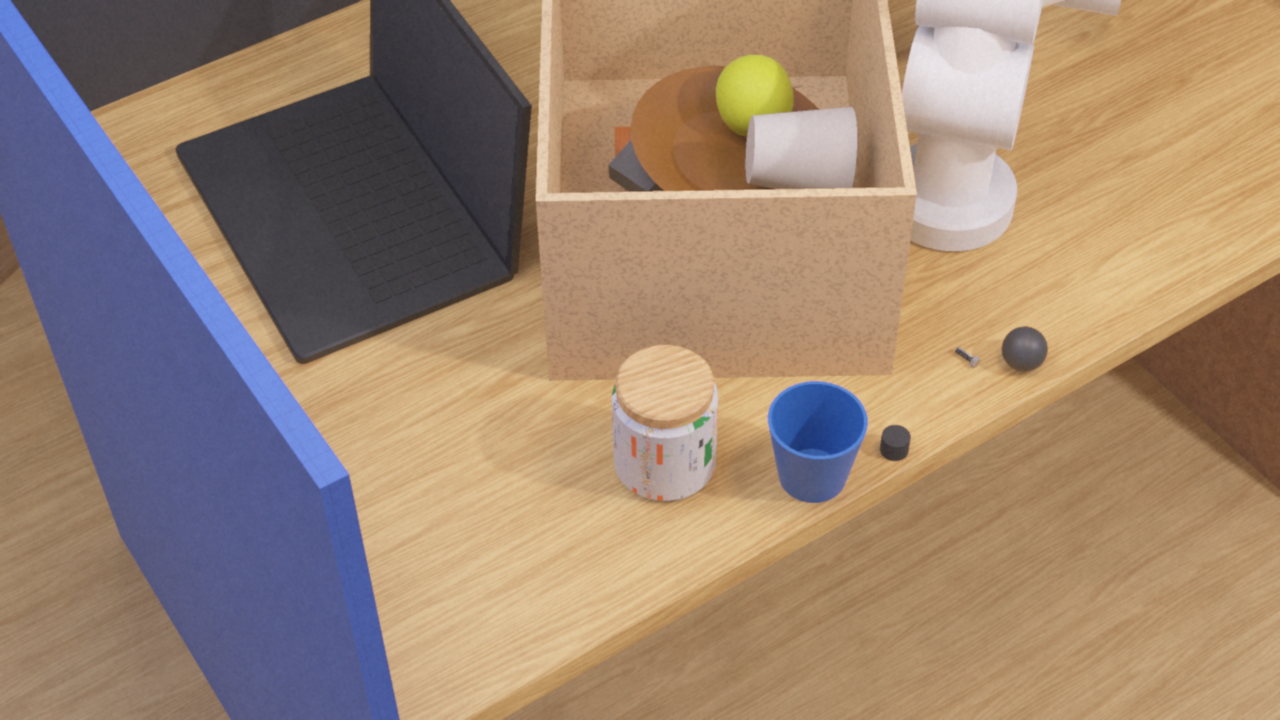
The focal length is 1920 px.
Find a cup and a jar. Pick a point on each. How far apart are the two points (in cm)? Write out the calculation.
Cup: pixel (802, 149), depth ≈ 166.6 cm
Jar: pixel (664, 422), depth ≈ 151.7 cm
Difference in the image plane ≈ 26.1 cm
Depth difference = 166.6 - 151.7 = 14.9 cm
Straight-line distance = √(difference in the image plane² + depth difference²) = √(26.1² + 14.9²) = 30.1 cm
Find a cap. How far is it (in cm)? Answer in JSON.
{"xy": [895, 442], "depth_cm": 161.0}
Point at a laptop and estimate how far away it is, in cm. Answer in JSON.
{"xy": [376, 185], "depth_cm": 182.6}
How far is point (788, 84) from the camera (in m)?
1.75
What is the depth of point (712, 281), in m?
1.59
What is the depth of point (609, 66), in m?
1.92
